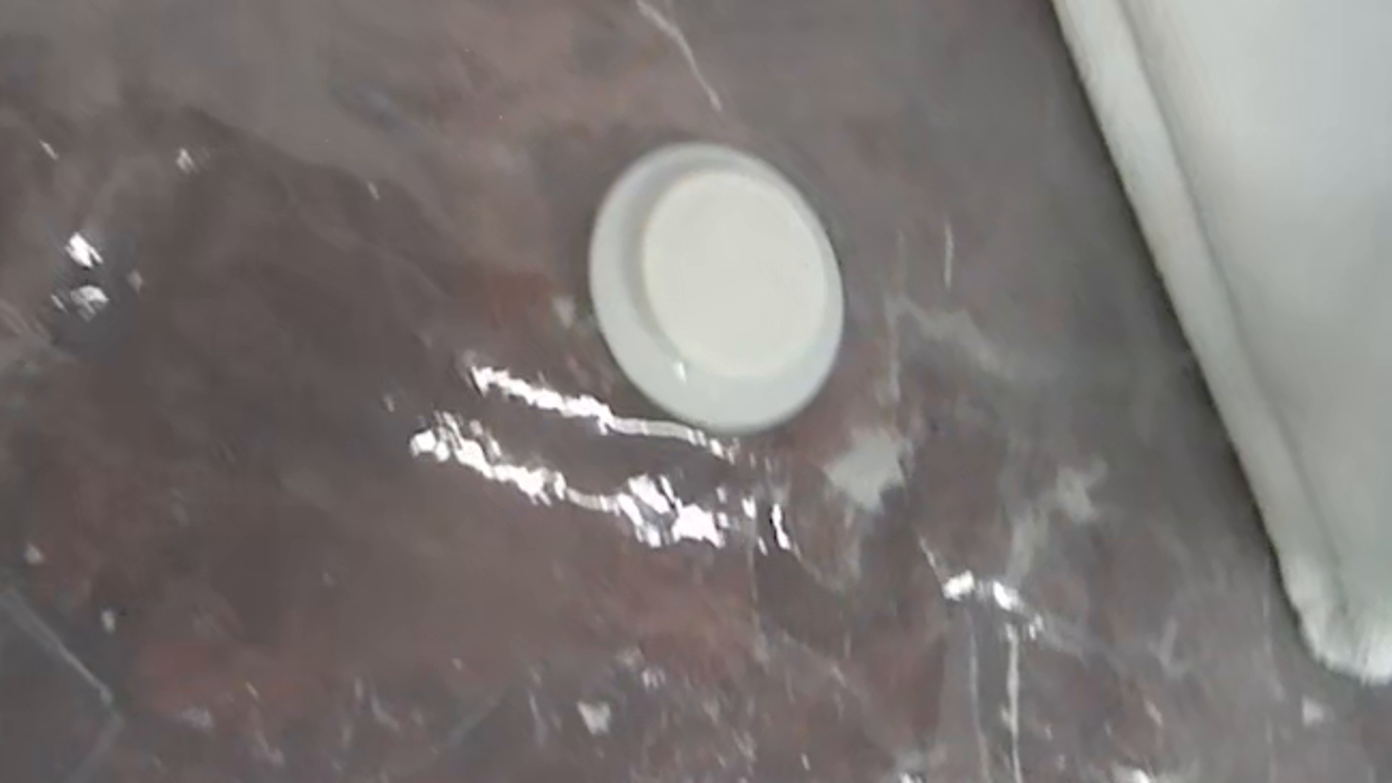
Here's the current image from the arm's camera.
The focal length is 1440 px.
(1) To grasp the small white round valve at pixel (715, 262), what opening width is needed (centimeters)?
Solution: 5.0cm
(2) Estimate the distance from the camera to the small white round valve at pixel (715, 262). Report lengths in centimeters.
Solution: 27.7cm
